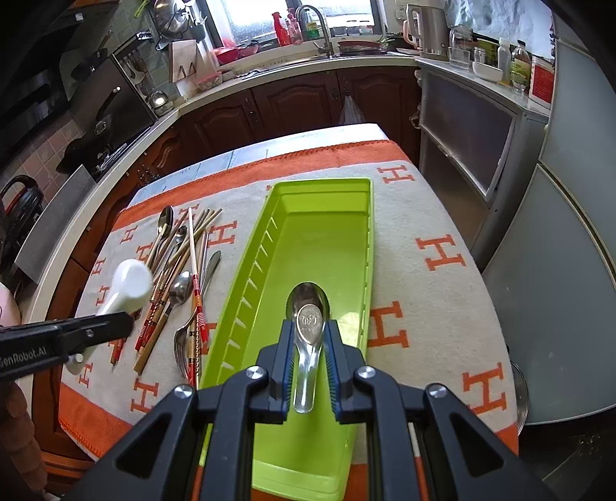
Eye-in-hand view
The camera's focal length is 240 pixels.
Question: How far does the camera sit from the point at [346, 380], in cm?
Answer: roughly 8 cm

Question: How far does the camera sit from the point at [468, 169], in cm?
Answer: roughly 60 cm

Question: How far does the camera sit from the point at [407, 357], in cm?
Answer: roughly 18 cm

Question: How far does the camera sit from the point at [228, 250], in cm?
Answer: roughly 29 cm

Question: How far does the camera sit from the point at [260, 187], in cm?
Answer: roughly 36 cm

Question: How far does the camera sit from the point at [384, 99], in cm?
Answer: roughly 81 cm

